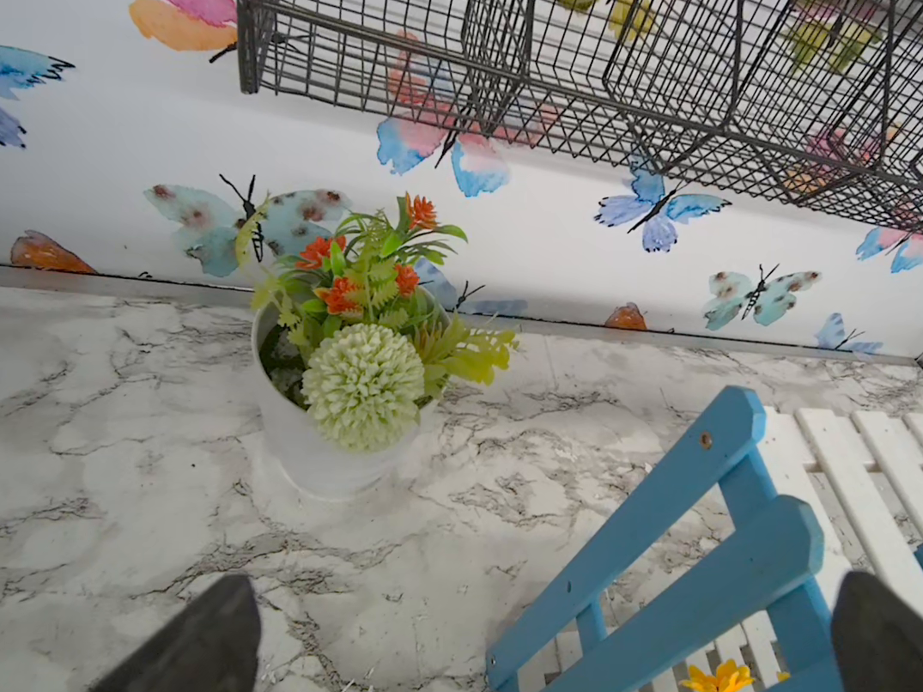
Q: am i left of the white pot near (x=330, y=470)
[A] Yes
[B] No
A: B
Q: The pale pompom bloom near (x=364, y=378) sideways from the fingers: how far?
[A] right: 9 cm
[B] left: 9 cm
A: B
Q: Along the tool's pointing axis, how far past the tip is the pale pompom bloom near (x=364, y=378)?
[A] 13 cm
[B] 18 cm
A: B
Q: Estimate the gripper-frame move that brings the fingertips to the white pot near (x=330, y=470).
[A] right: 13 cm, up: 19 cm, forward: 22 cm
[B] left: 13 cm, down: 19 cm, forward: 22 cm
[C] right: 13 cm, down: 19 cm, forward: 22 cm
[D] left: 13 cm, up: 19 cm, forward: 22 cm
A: B
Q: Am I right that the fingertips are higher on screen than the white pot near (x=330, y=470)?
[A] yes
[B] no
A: B
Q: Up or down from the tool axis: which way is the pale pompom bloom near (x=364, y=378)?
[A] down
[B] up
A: A
